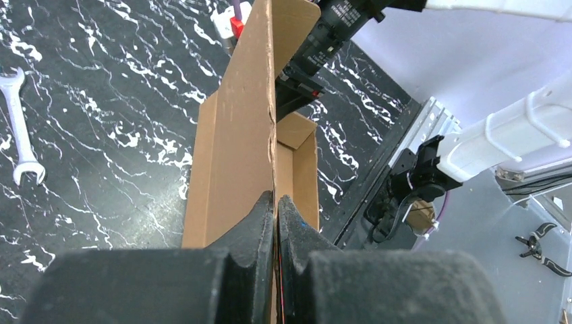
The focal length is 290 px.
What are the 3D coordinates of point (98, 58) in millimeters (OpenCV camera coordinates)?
(-293, -171, 465)

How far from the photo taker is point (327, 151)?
56.2 cm

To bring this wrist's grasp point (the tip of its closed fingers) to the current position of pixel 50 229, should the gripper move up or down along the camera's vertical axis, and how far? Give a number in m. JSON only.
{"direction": "down", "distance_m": 0.065}

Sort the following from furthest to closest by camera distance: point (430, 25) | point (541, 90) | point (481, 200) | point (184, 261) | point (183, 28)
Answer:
point (481, 200) → point (430, 25) → point (183, 28) → point (541, 90) → point (184, 261)

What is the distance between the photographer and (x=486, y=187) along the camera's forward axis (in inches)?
27.16

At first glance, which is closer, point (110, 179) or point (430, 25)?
point (110, 179)

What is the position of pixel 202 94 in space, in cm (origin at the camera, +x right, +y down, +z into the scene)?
(-13.7, -12.2, 50.8)

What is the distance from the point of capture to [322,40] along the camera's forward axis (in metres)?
0.334

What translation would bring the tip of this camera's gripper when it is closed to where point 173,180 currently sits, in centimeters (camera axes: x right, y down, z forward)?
(-16.1, 0.6, 29.2)

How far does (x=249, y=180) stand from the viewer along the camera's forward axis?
0.559 feet

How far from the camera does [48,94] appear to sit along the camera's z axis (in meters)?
0.420

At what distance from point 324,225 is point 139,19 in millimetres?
491

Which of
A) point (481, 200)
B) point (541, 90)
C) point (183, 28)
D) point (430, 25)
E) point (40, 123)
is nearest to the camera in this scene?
point (541, 90)

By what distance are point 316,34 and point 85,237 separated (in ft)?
1.268

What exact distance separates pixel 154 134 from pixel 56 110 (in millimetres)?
136

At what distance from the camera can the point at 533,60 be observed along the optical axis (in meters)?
0.551

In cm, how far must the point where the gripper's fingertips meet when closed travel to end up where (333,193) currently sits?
40.0

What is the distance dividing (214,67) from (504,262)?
730 millimetres

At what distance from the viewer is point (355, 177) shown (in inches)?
22.26

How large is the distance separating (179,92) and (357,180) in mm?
363

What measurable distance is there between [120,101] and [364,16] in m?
0.375

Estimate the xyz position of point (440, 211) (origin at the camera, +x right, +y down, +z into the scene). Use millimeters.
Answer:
(336, 98, 609)

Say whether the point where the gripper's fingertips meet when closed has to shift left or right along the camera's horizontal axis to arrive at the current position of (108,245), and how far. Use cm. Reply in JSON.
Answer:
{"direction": "left", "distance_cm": 22.6}

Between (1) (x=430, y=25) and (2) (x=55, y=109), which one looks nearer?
(2) (x=55, y=109)

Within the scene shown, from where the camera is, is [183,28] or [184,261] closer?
[184,261]

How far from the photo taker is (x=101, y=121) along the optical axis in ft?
1.422

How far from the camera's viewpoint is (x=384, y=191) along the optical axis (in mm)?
571
